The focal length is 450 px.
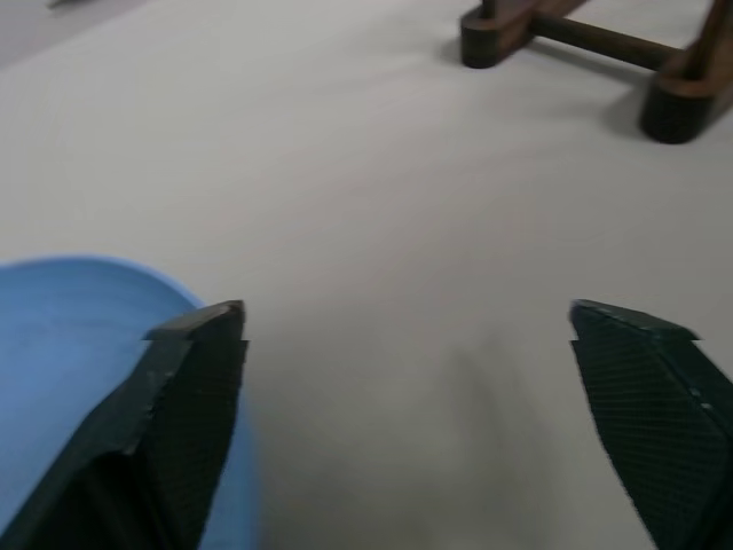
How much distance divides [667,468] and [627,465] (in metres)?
0.012

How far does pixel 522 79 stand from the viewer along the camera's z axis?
8.49 inches

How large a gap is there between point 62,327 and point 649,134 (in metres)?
0.239

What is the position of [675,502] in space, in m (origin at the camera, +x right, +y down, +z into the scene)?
(0.046, 0.034, 0.067)

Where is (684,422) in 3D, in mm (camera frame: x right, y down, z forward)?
(46, 21, 64)

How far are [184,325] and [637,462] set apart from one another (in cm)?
8.1

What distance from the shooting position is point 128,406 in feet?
0.200

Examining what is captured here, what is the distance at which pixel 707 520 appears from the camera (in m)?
0.062

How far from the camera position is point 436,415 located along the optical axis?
12.2 centimetres

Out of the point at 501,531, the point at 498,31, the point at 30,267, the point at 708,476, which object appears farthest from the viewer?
the point at 498,31

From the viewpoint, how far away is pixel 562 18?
0.215 meters

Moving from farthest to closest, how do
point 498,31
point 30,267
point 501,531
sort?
1. point 498,31
2. point 30,267
3. point 501,531

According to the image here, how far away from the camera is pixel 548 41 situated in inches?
9.04

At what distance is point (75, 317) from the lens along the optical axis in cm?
16.1

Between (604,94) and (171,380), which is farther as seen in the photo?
(604,94)

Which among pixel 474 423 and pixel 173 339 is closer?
pixel 173 339

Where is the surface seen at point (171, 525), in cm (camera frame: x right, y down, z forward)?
(-2.8, 3.5, 6.2)

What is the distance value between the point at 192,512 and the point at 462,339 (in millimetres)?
88

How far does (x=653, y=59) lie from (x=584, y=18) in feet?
0.214

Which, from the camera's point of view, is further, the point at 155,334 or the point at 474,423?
the point at 474,423

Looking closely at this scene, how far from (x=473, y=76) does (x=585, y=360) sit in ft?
0.579

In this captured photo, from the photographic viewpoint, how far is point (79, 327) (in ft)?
0.527

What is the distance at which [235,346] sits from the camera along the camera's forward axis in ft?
0.298
